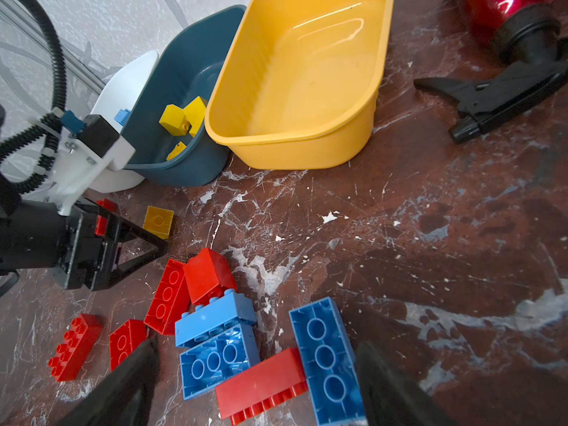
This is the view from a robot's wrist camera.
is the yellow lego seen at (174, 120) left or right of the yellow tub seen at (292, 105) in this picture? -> left
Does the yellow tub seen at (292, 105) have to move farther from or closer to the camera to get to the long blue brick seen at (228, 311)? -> closer
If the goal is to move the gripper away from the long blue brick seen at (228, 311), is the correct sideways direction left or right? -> right
